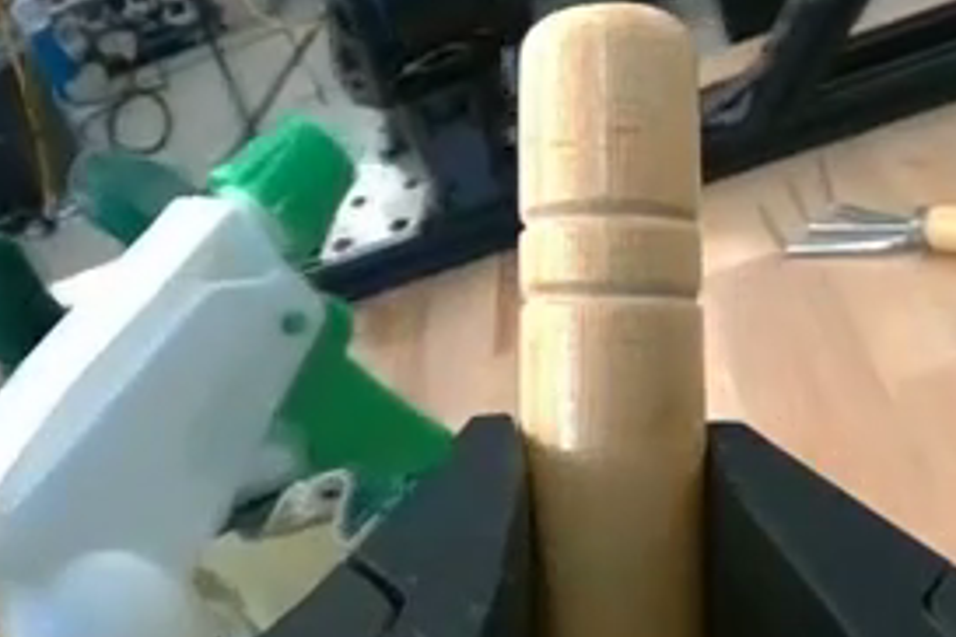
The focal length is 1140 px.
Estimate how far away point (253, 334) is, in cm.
13.6
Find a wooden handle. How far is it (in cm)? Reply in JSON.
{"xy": [604, 348], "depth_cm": 9.7}
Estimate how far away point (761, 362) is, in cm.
37.8
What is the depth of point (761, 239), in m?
0.449
